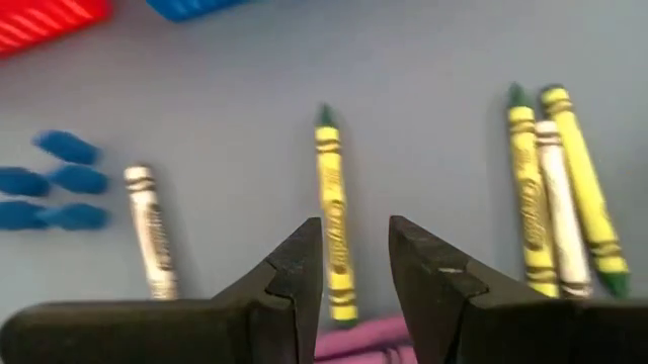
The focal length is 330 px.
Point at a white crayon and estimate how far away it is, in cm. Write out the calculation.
Location: (138, 173)
Edges: (138, 235), (164, 230)
Apparent span = sqrt((164 - 138)**2 + (235 - 230)**2) = 26 px
Real span ~ 1.0 cm
Distance from the camera = focal length * real span / apparent span = 330 * 1.0 / 26 = 12.7 cm
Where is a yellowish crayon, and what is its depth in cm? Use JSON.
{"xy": [539, 244], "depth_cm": 12.7}
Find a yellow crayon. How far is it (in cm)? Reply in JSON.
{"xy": [601, 238], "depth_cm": 12.7}
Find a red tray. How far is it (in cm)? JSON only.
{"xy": [36, 20], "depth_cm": 14.5}
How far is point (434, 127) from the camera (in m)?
0.146
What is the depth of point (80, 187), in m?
0.133
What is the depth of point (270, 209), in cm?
13.9
